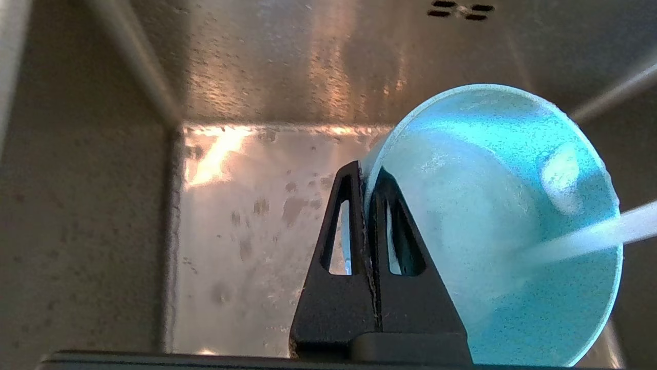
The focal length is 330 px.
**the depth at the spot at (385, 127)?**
40.2cm

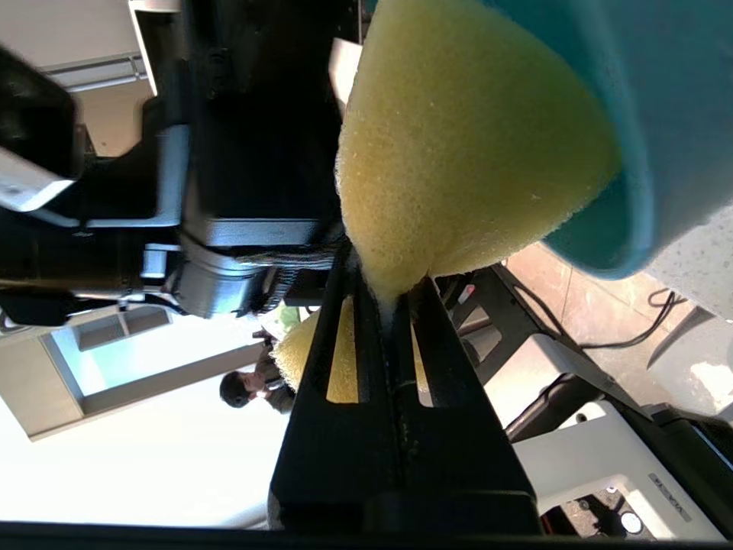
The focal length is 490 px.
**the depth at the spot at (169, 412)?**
385.8cm

